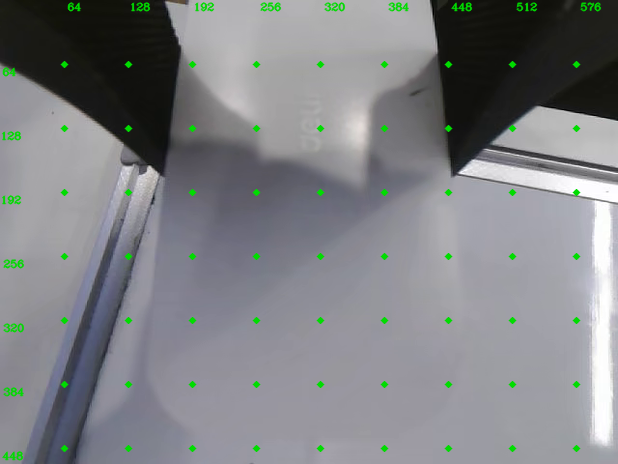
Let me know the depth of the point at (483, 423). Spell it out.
twenty-one centimetres

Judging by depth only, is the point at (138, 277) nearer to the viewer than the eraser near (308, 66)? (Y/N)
N

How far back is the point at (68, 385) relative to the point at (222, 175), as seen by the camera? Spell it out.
ten centimetres

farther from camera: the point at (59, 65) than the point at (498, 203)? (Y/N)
N

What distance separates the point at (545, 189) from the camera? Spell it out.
twenty-four centimetres

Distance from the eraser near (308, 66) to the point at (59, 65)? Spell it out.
five centimetres

